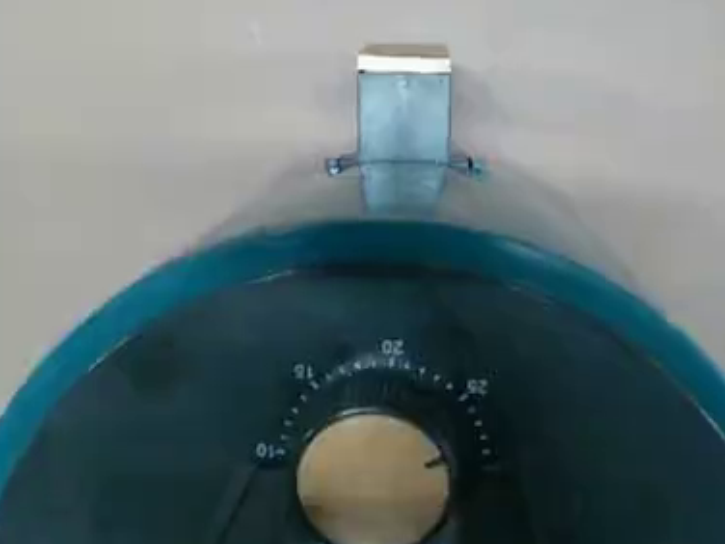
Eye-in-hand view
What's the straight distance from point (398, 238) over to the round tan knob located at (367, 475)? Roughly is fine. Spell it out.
five centimetres

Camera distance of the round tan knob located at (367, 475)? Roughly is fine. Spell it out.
fifteen centimetres

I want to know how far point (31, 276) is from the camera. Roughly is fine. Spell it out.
forty-five centimetres

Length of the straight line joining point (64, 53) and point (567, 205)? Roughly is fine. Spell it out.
twenty-nine centimetres

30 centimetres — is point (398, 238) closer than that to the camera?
yep

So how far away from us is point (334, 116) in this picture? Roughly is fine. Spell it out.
forty-two centimetres

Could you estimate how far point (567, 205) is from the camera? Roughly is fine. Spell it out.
forty-one centimetres

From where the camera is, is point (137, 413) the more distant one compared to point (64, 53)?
nope

